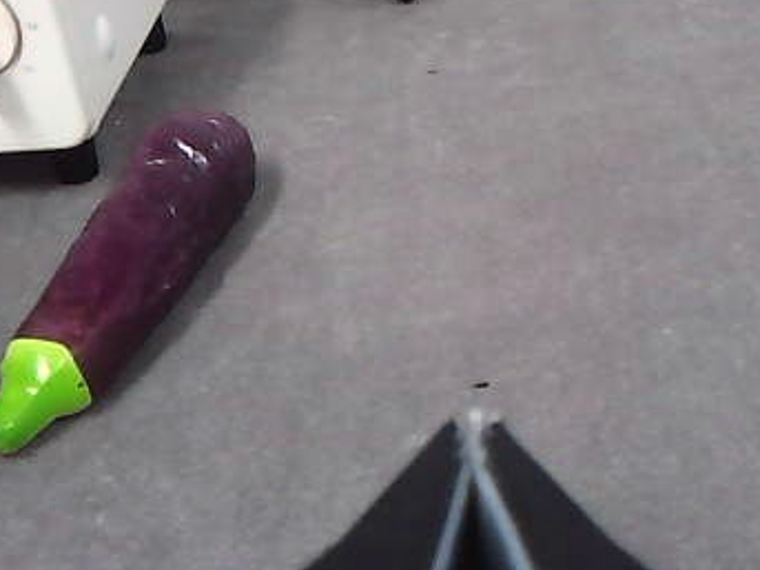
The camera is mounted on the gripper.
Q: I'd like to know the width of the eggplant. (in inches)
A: 1.4 inches.
